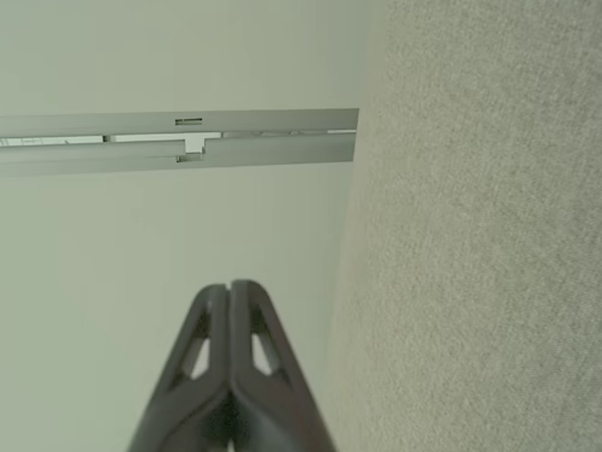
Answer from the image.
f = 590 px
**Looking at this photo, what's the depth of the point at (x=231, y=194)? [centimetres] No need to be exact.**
Approximately 80 centimeters.

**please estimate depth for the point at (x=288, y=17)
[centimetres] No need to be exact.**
About 72 centimeters from the camera.

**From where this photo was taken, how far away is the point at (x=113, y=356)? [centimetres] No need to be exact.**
I'd estimate 89 centimeters.

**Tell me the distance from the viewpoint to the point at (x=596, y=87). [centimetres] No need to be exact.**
Maybe 20 centimeters.

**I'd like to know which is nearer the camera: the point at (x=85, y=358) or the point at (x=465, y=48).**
The nearer one is the point at (x=465, y=48).

